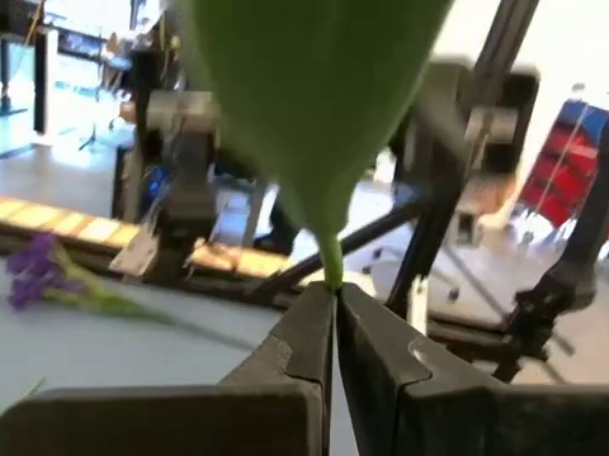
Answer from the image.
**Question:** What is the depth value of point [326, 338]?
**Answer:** 0.07 m

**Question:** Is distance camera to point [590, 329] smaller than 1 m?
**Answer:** No

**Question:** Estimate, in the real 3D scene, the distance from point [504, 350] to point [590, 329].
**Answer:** 3.15 m

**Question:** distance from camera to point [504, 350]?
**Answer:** 0.71 m

